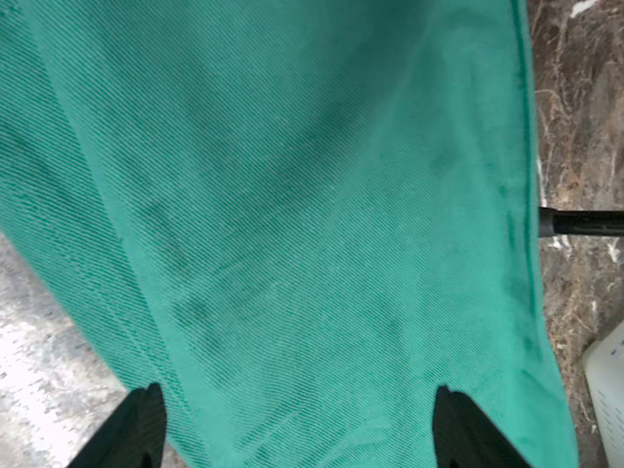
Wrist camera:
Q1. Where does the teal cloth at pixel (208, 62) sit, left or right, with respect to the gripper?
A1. left

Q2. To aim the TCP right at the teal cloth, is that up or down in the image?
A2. up

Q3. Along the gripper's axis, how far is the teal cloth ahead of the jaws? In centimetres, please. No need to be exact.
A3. 9 cm

